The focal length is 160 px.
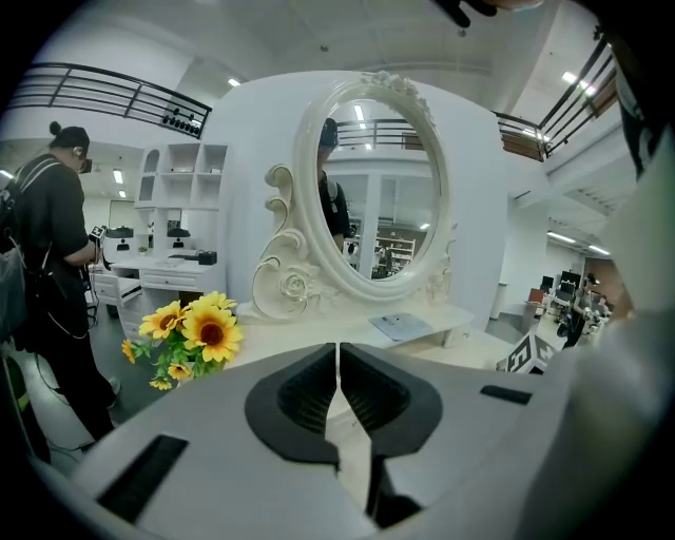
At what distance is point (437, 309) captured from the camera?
0.510 m

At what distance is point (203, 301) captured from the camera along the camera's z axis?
0.839ft

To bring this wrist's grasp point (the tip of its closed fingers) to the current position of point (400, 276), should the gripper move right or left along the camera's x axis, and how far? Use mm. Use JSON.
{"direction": "right", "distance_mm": 191}

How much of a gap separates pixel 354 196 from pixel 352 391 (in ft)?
10.442

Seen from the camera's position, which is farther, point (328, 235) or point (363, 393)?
point (328, 235)

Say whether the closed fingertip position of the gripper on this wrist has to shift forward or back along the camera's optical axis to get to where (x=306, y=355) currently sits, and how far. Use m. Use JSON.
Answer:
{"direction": "back", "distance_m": 0.023}

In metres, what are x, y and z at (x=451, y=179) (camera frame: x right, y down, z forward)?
(0.406, -0.308, 0.443)

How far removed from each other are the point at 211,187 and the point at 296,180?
158.1cm

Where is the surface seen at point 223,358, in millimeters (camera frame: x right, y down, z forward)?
(-164, 132, 185)

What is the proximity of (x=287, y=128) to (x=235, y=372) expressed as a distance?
75.98 inches

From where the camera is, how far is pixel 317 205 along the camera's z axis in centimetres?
30.1

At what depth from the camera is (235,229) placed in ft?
4.780

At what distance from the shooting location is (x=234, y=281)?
1.522 meters

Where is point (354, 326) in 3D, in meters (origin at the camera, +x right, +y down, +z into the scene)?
(0.046, 0.141, 0.367)

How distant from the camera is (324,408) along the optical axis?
8.4cm

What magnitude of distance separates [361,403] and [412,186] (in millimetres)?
3277

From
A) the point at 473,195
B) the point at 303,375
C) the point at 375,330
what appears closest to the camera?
the point at 303,375

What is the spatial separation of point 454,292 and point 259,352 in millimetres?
768

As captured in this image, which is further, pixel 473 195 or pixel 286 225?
pixel 473 195

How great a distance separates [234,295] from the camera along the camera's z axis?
1549 millimetres

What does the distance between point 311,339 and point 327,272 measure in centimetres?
14.2

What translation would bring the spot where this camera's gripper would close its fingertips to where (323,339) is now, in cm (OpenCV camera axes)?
(-3.3, 9.1, 19.4)

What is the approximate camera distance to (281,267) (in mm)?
309

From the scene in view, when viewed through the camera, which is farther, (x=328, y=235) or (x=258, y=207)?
(x=258, y=207)

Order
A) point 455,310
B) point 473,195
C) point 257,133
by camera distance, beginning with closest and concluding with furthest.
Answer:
1. point 455,310
2. point 473,195
3. point 257,133

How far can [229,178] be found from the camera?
123.9 centimetres

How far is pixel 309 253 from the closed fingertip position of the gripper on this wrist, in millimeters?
236
